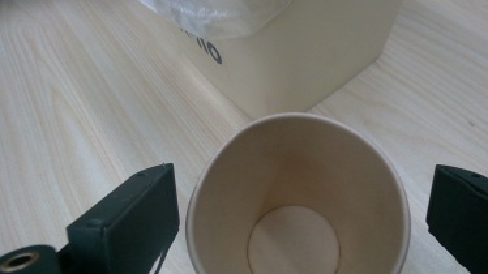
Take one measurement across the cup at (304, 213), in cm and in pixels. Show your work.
Physical size ≈ 7.0 cm
Edges: (188, 213), (409, 213)
Size in the image = 409 - 188 = 221 px
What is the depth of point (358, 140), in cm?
10.0
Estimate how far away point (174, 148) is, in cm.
20.5
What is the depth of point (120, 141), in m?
0.209
